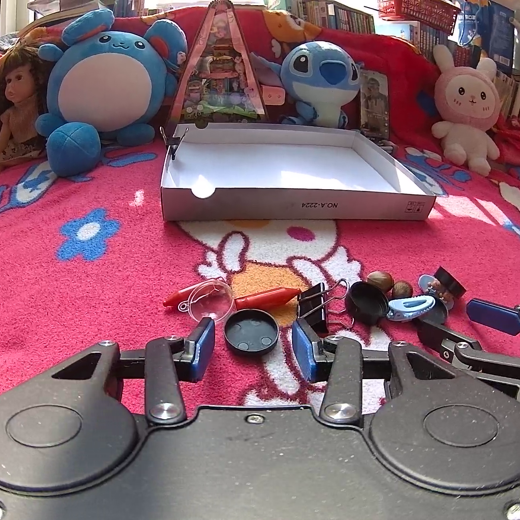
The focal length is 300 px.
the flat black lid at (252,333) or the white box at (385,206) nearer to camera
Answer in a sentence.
The closer one is the flat black lid.
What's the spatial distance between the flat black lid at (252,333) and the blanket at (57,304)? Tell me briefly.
Roughly 14.2 centimeters.
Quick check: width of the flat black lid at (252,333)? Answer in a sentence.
It's about 3.3 centimeters across.
